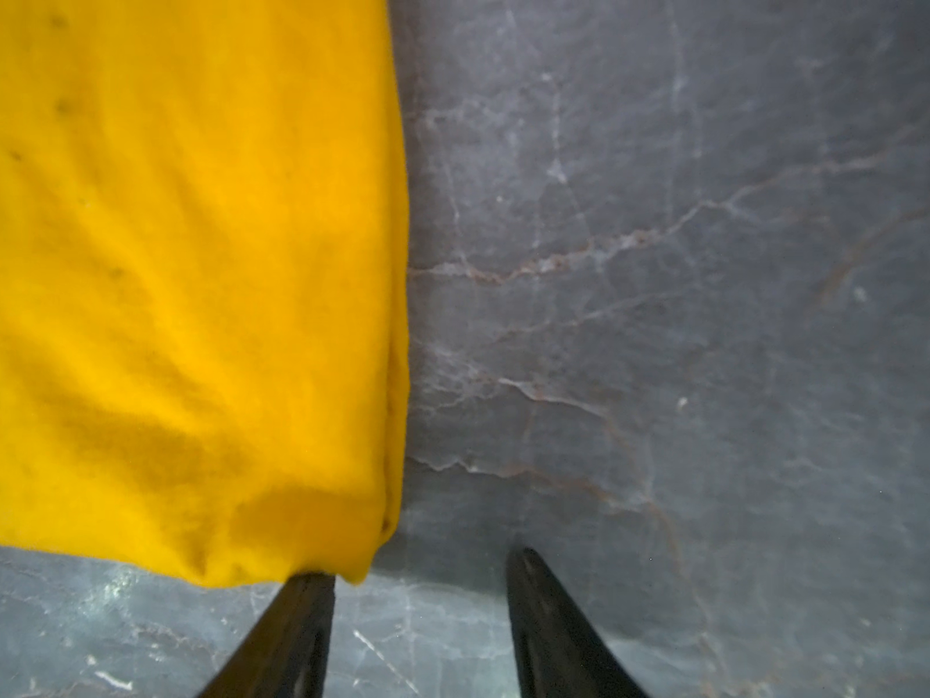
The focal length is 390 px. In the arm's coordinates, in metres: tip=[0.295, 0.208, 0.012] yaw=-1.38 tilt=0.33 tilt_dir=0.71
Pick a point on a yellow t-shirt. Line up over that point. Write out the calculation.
Yellow t-shirt: at (142, 202)
Spot straight below the gripper: (426, 556)
Error right in the picture: about -0.054 m
Error up in the picture: about 0.080 m
Picture right, in the arm's axes = (cos(yaw), sin(yaw)) = (cos(-1.38), sin(-1.38)) = (0.190, -0.982)
Picture up, in the arm's axes = (-sin(yaw), cos(yaw)) = (0.982, 0.190)
Move = error right * picture right + error up * picture up = -0.054 * (0.190, -0.982) + 0.080 * (0.982, 0.190) = (0.068, 0.068) m
Target = tip + move = (0.295, 0.208) + (0.068, 0.068) = (0.363, 0.276) m
Length of the move = sqrt(0.068^2 + 0.068^2) = 0.096 m
Already lined up (within 0.02 m)? 0.096 >= 0.02, so no
